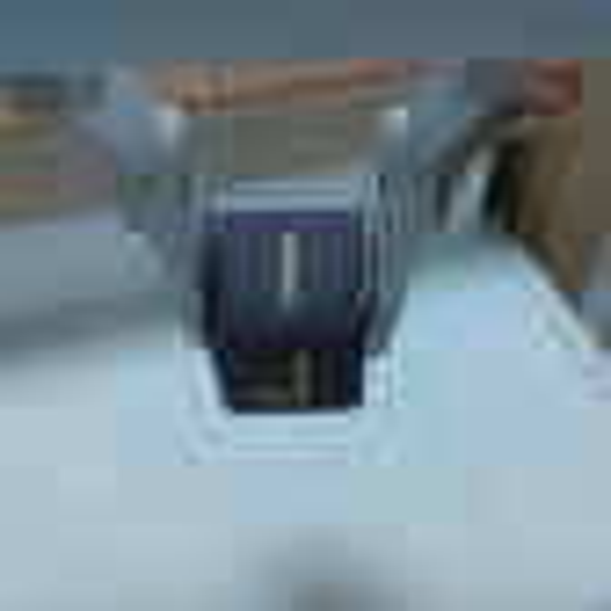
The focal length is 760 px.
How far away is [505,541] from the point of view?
0.914 feet

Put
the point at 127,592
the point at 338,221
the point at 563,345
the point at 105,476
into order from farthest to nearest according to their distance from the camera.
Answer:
the point at 563,345, the point at 105,476, the point at 127,592, the point at 338,221

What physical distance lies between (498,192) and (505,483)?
0.631 ft

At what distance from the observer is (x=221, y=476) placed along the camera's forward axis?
29.7 cm

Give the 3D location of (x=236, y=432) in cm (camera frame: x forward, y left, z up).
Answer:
(31.1, 3.1, -5.1)

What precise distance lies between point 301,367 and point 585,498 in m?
0.150

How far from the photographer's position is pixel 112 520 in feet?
0.929

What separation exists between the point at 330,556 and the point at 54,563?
9.7cm

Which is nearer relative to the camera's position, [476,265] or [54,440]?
[54,440]

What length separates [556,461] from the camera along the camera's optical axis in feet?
0.996

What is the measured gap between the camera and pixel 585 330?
357 millimetres

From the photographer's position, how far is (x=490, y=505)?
11.37 inches

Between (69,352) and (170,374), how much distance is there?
0.157 ft

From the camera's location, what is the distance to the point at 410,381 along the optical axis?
0.331 meters

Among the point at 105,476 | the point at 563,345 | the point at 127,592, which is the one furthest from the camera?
the point at 563,345

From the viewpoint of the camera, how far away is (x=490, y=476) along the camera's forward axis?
0.298 metres

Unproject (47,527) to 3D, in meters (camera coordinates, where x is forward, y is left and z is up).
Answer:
(0.281, 0.097, -0.081)

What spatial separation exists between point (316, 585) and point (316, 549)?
1.3cm

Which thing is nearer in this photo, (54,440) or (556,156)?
(54,440)

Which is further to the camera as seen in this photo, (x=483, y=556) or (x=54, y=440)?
(x=54, y=440)

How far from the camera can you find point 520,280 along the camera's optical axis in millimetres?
380

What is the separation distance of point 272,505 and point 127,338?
0.359ft

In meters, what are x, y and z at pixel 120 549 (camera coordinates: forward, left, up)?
(0.275, 0.069, -0.087)
